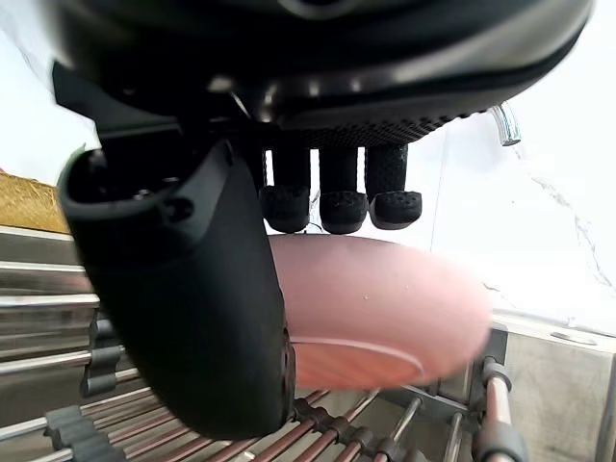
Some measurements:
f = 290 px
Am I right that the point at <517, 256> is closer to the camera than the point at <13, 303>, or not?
no
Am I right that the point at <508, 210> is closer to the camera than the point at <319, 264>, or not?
no
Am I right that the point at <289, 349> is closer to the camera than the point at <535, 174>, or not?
yes
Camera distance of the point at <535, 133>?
37.0 centimetres
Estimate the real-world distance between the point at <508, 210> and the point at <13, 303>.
48.6 centimetres
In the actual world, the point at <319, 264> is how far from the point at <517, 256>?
36.1 centimetres
